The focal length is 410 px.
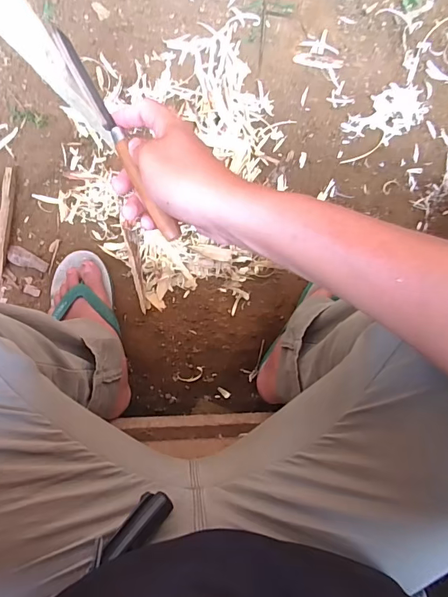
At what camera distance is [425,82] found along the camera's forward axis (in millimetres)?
673

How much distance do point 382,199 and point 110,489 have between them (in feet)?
1.83

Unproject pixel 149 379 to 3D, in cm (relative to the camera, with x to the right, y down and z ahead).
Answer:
(-12.7, 13.9, 70.2)

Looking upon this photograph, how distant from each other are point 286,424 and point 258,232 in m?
0.24

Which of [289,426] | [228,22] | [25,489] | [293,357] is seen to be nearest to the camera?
[25,489]

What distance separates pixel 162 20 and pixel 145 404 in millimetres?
619

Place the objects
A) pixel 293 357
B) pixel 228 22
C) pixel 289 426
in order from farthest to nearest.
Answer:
pixel 228 22 → pixel 293 357 → pixel 289 426

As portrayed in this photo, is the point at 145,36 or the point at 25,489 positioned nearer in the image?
the point at 25,489

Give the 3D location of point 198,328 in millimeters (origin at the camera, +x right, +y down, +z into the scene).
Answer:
(-42, 50, 680)

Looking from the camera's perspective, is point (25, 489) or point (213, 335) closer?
point (25, 489)

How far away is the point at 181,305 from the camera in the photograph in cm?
67.7

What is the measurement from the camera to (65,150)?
2.181 ft

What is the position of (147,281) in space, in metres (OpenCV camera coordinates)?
(-0.125, -0.028, 0.669)

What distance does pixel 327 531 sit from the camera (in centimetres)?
35.4

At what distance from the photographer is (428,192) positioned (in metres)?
0.66

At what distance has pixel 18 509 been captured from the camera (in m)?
0.31

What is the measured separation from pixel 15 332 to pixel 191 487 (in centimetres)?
23.4

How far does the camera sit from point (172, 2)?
25.26 inches

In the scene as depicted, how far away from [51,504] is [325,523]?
0.23 m

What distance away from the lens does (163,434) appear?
654 mm

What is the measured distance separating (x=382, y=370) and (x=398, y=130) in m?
0.46

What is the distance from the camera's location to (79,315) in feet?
2.10
